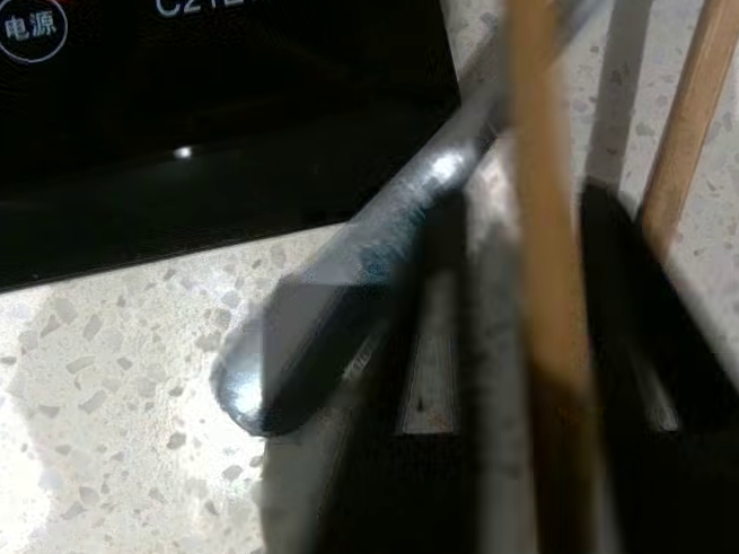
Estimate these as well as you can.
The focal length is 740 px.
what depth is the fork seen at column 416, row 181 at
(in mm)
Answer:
137 mm
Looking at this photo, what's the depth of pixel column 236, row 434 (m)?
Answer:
0.143 m
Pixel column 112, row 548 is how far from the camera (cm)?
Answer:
14.5 cm
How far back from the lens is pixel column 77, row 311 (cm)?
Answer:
14.4 cm
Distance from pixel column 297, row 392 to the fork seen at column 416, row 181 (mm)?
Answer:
46 mm
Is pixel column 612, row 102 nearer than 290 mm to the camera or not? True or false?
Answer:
true
